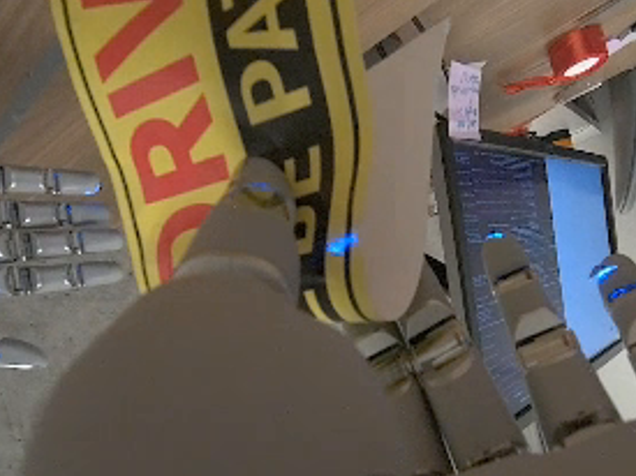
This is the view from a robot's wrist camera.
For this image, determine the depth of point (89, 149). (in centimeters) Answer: About 63.3 cm from the camera.
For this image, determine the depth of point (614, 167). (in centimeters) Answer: About 151.8 cm from the camera.
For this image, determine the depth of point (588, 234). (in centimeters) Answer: About 84.9 cm from the camera.
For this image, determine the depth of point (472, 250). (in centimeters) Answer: About 60.6 cm from the camera.
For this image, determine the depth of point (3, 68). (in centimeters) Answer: About 47.2 cm from the camera.
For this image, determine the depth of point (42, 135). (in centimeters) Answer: About 58.0 cm from the camera.
